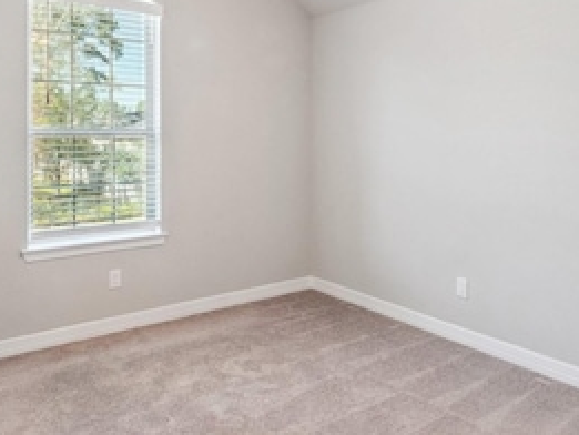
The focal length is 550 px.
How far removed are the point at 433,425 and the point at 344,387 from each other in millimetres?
541

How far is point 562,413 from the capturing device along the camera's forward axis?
9.64 ft

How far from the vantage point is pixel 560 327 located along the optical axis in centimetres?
329

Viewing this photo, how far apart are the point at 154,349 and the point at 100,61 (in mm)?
1963

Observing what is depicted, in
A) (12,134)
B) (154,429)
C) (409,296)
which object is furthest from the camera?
(409,296)

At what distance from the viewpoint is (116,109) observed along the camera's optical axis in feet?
12.6

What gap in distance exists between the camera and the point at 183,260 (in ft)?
13.9

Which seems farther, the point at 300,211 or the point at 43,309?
the point at 300,211

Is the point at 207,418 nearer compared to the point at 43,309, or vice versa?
the point at 207,418

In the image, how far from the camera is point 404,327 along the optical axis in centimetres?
412

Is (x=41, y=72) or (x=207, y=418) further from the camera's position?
(x=41, y=72)

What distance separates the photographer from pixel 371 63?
4.17 m

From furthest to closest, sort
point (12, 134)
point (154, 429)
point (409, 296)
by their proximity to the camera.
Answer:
point (409, 296), point (12, 134), point (154, 429)

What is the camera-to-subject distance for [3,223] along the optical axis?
11.3 feet

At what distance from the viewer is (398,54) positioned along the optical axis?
3.96m

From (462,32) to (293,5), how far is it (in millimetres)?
1605

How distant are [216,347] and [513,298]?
189 centimetres

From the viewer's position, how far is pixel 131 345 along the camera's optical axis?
3751mm

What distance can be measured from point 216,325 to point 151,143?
140 cm

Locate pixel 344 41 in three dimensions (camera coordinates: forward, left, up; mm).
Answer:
(4360, -459, 1481)

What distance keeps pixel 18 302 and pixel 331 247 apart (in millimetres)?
2413

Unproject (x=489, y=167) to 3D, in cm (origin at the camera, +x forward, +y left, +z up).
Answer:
(353, -129, 35)

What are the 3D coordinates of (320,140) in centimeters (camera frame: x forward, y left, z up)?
(474, -27, 70)
